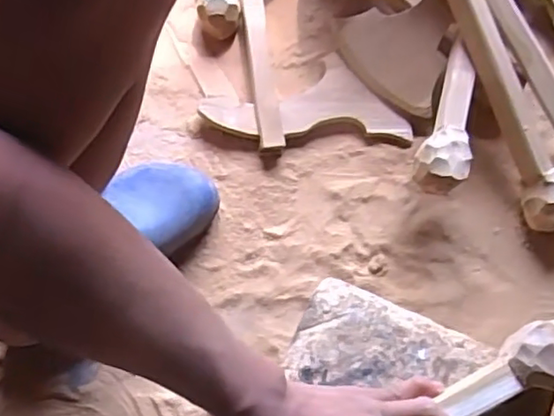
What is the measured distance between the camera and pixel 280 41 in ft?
2.513

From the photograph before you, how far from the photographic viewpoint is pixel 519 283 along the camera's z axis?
691mm

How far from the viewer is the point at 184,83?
2.453 feet

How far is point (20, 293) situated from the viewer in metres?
0.303

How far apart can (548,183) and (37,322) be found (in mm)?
538

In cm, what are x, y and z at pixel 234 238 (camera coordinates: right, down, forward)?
(-5.0, 3.5, 69.8)

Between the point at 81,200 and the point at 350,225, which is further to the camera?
the point at 350,225

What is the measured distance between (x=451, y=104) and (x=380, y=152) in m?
0.101

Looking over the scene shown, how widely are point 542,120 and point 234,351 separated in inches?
20.39

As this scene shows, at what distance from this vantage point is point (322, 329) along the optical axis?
1.681 feet

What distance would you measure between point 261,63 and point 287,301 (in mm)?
289

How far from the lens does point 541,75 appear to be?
0.703 m

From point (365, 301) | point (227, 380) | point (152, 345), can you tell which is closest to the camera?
point (152, 345)

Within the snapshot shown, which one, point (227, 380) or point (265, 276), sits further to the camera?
point (265, 276)

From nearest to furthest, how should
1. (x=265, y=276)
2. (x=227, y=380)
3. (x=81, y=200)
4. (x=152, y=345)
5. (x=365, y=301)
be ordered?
(x=81, y=200) < (x=152, y=345) < (x=227, y=380) < (x=365, y=301) < (x=265, y=276)

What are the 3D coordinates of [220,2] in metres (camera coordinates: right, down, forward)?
(-0.066, -0.233, 0.721)

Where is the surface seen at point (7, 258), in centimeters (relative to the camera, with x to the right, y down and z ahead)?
(-12.7, 2.4, 28.5)

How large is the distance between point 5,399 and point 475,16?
2.143ft

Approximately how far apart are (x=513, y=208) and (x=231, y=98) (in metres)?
0.340

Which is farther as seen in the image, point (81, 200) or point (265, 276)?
point (265, 276)

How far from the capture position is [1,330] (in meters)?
0.591

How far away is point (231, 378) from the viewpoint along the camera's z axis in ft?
1.279

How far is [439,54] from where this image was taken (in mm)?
718
